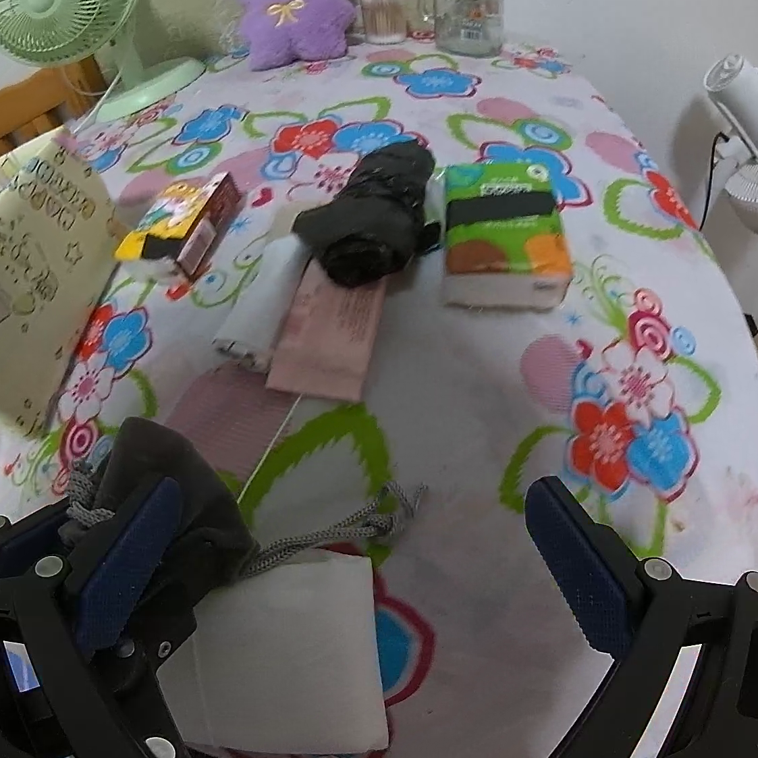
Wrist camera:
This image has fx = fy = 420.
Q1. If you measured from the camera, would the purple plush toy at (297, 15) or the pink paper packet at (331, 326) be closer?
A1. pink paper packet

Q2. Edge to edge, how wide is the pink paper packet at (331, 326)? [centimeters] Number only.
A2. 4.0

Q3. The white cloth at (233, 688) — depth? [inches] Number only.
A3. 4.5

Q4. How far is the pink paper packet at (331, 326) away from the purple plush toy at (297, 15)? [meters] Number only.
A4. 0.430

